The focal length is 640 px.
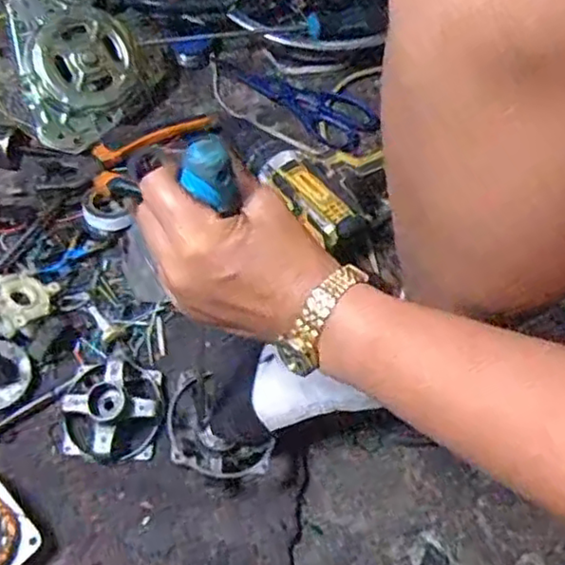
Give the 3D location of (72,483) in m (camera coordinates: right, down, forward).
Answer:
(-0.165, 0.156, 0.517)

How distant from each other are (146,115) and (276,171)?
0.18 m

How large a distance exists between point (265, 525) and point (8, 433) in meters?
0.22

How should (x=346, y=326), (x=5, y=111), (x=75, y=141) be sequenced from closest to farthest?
(x=346, y=326) < (x=75, y=141) < (x=5, y=111)

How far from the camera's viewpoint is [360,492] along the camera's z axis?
0.55 metres

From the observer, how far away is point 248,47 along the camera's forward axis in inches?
29.88

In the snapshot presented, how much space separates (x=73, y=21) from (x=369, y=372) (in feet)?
1.60

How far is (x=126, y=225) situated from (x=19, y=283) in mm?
117

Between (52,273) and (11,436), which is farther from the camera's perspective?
(52,273)

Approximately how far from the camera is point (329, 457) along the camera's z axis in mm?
559

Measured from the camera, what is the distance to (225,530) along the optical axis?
522mm

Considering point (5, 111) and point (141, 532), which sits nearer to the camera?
point (141, 532)

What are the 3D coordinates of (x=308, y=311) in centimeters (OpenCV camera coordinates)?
(1.3, 1.4, 33.5)

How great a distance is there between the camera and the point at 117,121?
669mm

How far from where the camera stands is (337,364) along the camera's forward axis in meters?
0.33

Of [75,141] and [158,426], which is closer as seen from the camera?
[158,426]

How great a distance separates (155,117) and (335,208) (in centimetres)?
24.0

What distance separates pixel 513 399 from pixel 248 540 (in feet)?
1.01

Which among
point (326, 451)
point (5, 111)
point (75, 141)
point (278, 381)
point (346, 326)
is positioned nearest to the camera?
point (346, 326)

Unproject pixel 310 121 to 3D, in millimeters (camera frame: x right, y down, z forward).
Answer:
(31, -185, 721)

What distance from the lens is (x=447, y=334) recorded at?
308 millimetres

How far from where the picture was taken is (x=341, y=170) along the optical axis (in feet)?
2.07

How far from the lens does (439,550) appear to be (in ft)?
1.76
